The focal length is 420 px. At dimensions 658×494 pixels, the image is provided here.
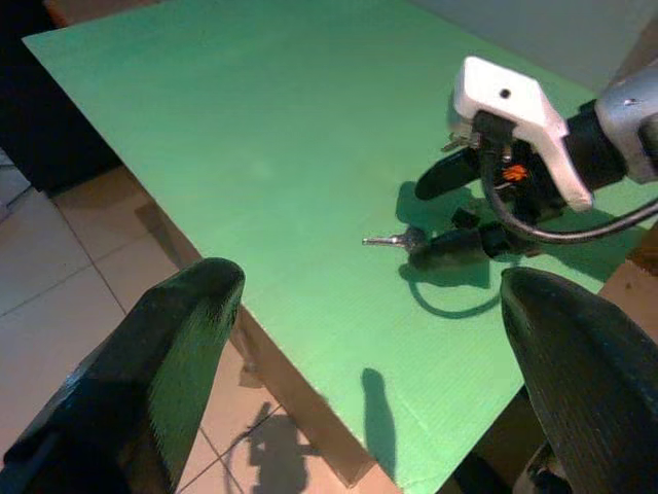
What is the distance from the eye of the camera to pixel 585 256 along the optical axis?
33.1 cm

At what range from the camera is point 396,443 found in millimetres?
239

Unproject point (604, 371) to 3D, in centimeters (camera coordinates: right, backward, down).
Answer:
(4.2, -6.5, 1.9)

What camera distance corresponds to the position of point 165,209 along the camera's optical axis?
1.070ft

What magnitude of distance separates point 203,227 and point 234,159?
0.263 feet

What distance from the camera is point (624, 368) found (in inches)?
2.44

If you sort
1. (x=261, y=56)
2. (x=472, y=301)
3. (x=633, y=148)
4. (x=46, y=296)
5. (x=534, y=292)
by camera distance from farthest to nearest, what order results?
(x=46, y=296) > (x=261, y=56) > (x=472, y=301) > (x=633, y=148) > (x=534, y=292)

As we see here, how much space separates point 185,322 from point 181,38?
0.51 metres

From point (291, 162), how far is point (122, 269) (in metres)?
0.69

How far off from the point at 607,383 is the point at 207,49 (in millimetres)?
512

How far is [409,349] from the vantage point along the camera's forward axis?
0.27 meters

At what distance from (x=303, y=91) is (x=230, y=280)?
0.38m

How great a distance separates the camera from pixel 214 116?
0.40 m

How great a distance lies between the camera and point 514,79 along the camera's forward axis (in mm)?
227

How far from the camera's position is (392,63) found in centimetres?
48.0

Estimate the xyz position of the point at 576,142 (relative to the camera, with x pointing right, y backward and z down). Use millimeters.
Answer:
(131, -227, -58)

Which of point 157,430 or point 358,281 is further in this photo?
point 358,281

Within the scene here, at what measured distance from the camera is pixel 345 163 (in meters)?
0.37

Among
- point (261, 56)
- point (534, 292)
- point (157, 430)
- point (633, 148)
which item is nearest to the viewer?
point (157, 430)

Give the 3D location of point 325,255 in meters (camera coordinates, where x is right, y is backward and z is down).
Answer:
(-0.006, -0.312, 0.005)

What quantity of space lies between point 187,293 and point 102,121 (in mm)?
380

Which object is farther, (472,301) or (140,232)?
(140,232)

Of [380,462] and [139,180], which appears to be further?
[139,180]
